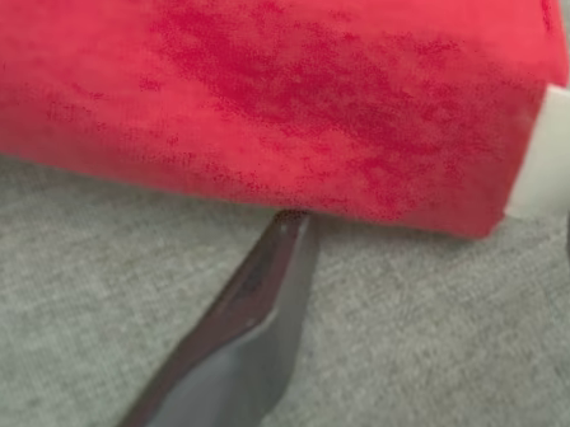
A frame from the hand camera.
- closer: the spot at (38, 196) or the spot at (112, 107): the spot at (112, 107)
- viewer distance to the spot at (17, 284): 10.1 cm
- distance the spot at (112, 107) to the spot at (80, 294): 3.1 cm
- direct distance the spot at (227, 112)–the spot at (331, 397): 4.6 cm
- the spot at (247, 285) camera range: 8.9 cm
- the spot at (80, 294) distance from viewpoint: 10.1 cm
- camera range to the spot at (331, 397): 9.8 cm
